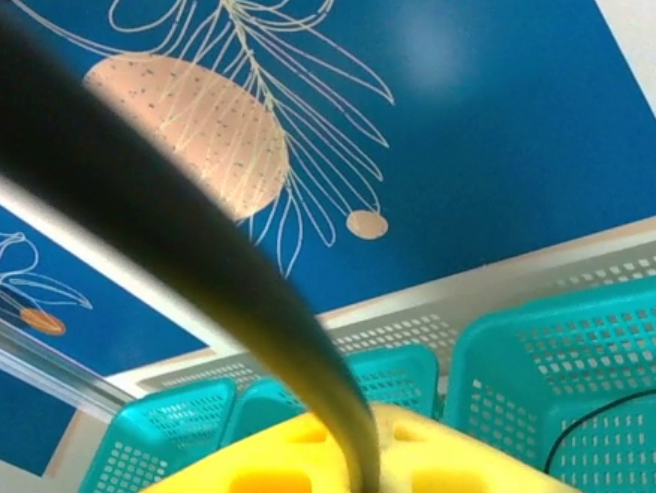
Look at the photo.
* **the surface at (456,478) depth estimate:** 7.3 cm
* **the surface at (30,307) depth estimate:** 75.0 cm
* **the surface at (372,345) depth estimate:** 63.8 cm
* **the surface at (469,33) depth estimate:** 33.3 cm
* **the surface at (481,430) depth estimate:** 46.2 cm
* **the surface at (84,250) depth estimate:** 61.9 cm
